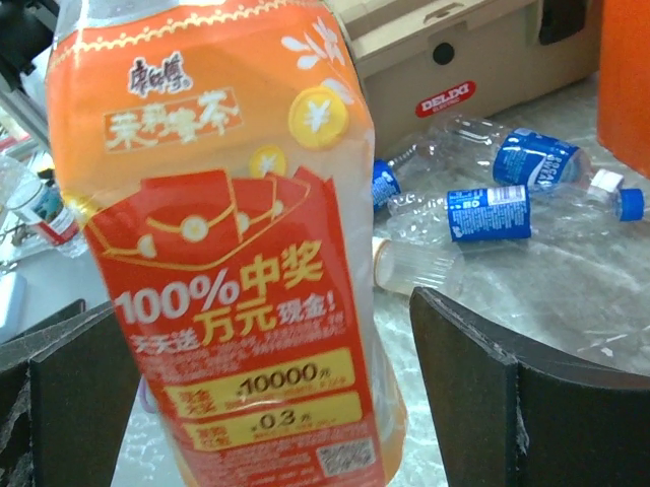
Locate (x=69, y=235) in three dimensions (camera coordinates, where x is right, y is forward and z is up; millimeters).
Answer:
(-415, 689, 12)

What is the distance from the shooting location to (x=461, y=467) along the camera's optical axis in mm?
107

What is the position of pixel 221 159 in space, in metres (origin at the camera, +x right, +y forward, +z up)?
(-0.019, 0.081, 0.016)

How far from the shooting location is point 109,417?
11.2cm

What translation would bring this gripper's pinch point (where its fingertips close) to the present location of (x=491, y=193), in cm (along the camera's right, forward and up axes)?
(17.8, 29.6, 6.8)

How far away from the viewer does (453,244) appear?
1.600 feet

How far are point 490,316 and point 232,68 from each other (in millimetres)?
401

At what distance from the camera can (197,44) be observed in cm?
8.4

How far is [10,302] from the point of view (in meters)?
0.661

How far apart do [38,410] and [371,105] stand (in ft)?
1.612

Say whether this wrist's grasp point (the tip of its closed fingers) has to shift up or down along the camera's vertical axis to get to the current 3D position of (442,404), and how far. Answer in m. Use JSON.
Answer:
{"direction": "down", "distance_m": 0.025}

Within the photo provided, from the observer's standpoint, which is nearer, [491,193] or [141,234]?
[141,234]

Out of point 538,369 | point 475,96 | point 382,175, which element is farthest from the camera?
point 475,96

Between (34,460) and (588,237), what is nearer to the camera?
(34,460)

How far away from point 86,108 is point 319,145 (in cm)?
4.5

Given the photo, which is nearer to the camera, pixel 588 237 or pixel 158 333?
pixel 158 333

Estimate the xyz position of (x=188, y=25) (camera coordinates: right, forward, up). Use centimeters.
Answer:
(-2.7, 8.5, 4.3)

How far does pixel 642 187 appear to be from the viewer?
0.467m

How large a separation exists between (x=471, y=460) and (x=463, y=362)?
0.070ft

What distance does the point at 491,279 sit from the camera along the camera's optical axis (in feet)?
1.489

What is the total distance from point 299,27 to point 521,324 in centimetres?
39.4

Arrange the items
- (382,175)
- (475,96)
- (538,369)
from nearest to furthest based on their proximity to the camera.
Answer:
(538,369), (382,175), (475,96)

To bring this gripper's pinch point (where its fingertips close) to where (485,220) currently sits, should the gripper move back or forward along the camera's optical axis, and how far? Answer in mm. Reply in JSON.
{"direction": "forward", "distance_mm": 296}

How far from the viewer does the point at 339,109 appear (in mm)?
86

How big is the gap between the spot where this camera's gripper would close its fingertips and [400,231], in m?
0.351

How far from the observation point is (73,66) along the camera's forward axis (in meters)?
0.083

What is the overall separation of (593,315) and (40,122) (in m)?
0.740
